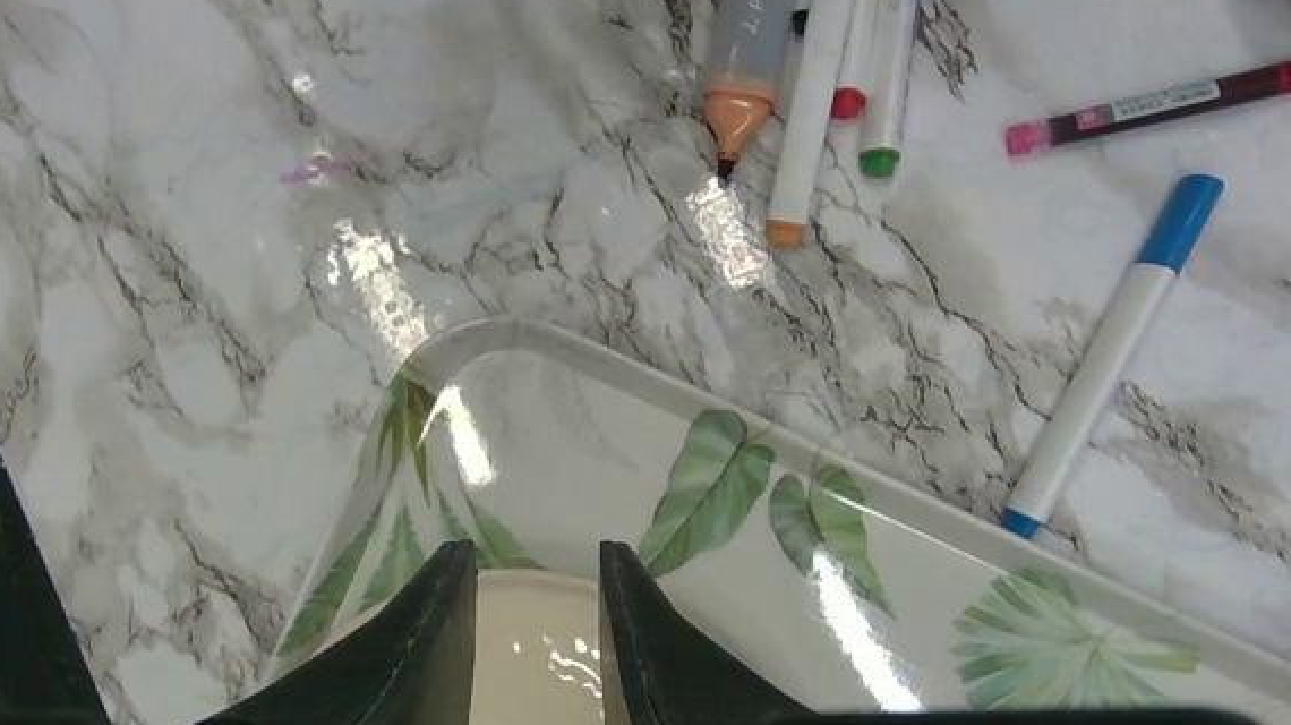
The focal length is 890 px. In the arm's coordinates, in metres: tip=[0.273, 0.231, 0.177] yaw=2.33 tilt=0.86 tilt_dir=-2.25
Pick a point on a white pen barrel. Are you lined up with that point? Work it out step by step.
White pen barrel: pixel (1138, 300)
Going straight down, the gripper lands at: (624, 495)
Offset right in the image ~ 0.162 m
Offset up in the image ~ 0.060 m
Image right, in the arm's axes = (cos(yaw), sin(yaw)) = (cos(2.33), sin(2.33)) = (-0.688, 0.725)
Image up, in the arm's axes = (-sin(yaw), cos(yaw)) = (-0.725, -0.688)
Move = offset right * image right + offset up * image up = 0.162 * (-0.688, 0.725) + 0.060 * (-0.725, -0.688) = (-0.155, 0.076) m
Target = tip + move = (0.273, 0.231) + (-0.155, 0.076) = (0.118, 0.307) m
Distance to move = sqrt((-0.155)**2 + 0.076**2) = 0.173 m
Lined up (within 0.02 m)? 0.173 >= 0.02, so no
